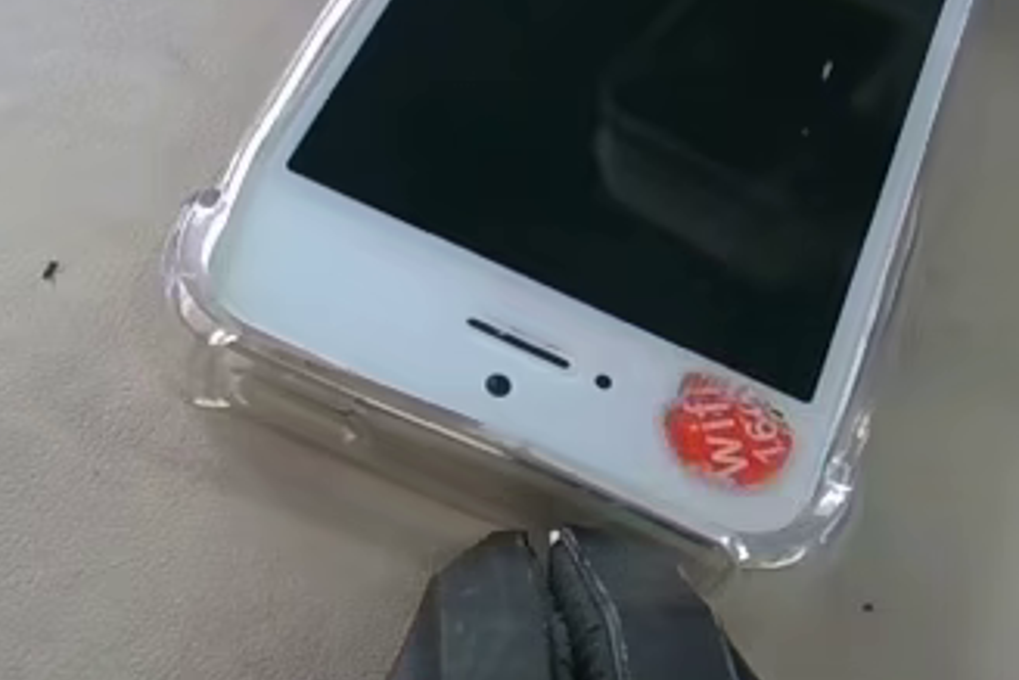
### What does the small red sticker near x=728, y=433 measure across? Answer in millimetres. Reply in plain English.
The breadth of the small red sticker near x=728, y=433 is about 11 millimeters.

